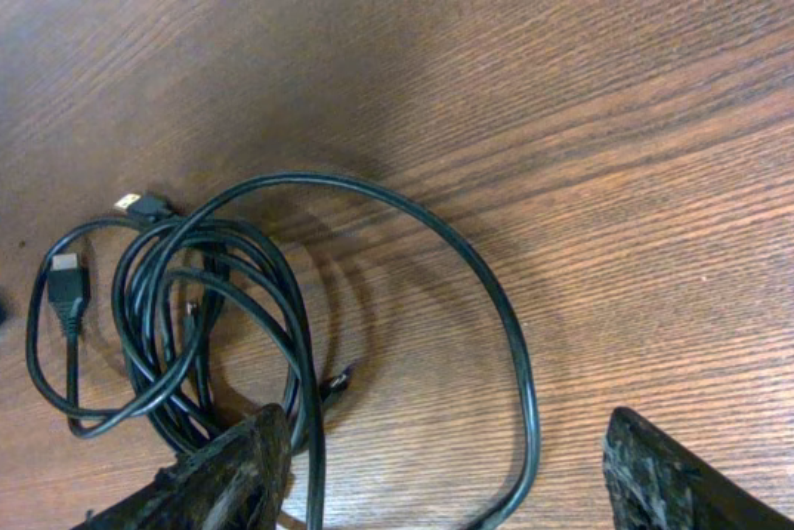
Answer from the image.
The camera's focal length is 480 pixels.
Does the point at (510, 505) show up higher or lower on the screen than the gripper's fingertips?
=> lower
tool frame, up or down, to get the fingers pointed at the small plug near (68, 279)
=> down
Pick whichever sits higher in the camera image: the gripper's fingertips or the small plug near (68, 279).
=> the small plug near (68, 279)
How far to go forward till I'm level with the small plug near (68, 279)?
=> 202 mm
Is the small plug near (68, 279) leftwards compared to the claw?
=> yes
